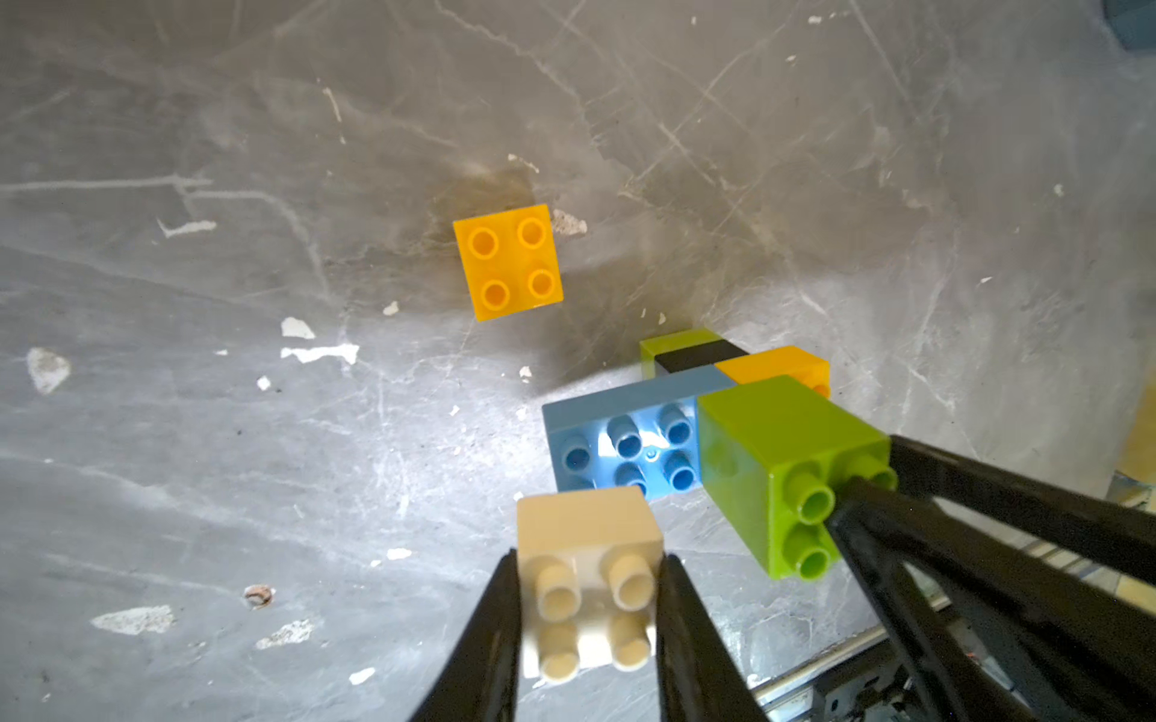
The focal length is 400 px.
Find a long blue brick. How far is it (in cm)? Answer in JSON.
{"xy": [624, 434], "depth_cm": 12.2}
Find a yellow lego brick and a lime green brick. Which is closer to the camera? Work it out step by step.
Yellow lego brick: at (503, 242), depth ≈ 13.3 cm
Lime green brick: at (784, 447), depth ≈ 9.9 cm
Depths: 9.9 < 13.3
Closer: lime green brick
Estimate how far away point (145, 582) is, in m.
0.14
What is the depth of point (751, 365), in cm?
14.3
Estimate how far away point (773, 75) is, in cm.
16.8
